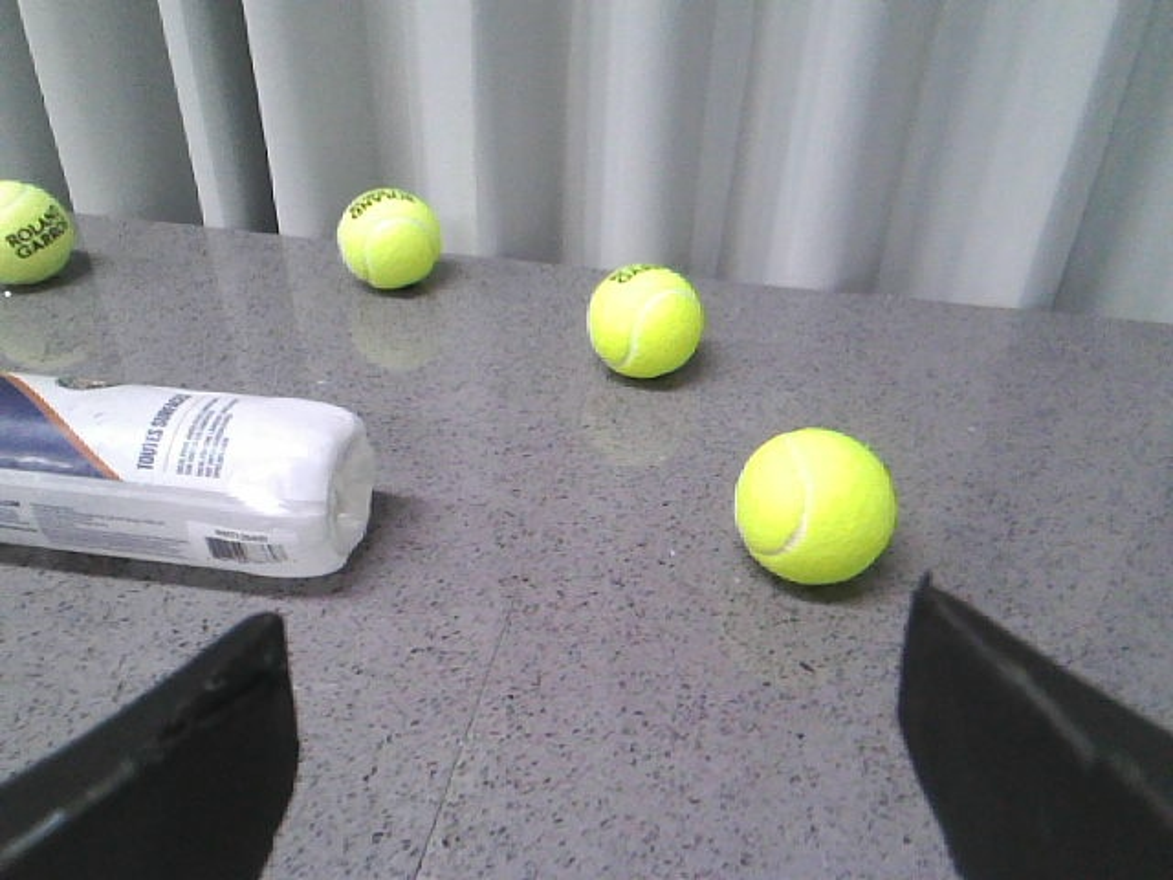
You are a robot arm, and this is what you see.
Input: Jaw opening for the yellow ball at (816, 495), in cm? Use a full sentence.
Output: The breadth of the yellow ball at (816, 495) is about 6.7 cm.
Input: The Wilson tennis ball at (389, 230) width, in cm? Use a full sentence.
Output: From the image, the width of the Wilson tennis ball at (389, 230) is estimated at 6.8 cm.
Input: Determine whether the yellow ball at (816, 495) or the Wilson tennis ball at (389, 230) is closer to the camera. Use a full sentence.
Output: Of the two, the yellow ball at (816, 495) and the Wilson tennis ball at (389, 230), the one nearest the camera is the yellow ball.
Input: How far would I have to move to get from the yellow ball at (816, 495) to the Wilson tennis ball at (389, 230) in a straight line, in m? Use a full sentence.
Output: The vector from the yellow ball at (816, 495) to the Wilson tennis ball at (389, 230) has a length of 0.352 m.
